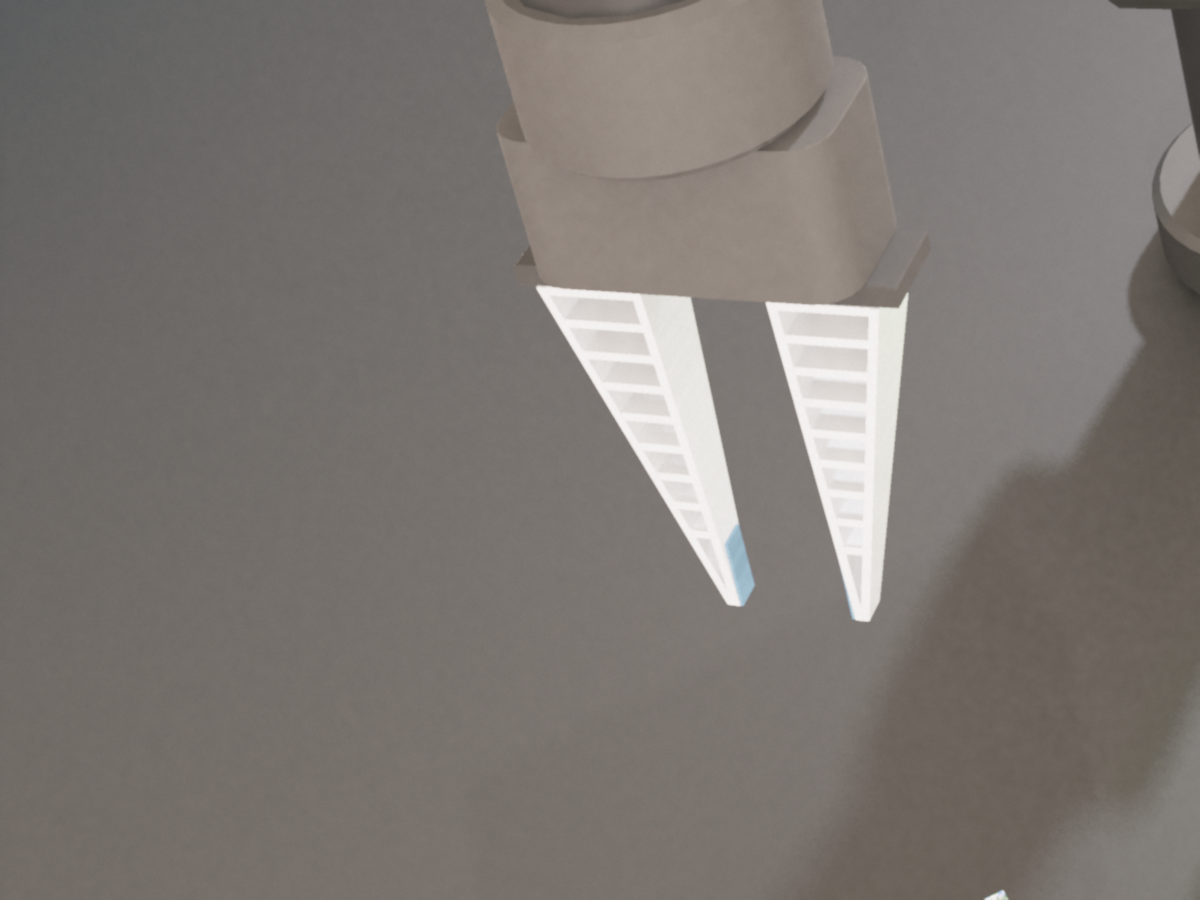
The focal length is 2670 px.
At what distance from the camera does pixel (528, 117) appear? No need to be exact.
approx. 0.60 m
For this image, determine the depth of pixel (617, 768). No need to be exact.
approx. 1.06 m
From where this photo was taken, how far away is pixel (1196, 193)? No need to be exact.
approx. 1.12 m
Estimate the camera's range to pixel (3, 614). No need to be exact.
approx. 1.22 m
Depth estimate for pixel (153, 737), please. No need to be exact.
approx. 1.14 m
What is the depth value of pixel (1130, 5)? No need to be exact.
approx. 1.04 m
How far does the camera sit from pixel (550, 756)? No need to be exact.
approx. 1.07 m
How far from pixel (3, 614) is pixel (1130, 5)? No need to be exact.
approx. 0.57 m
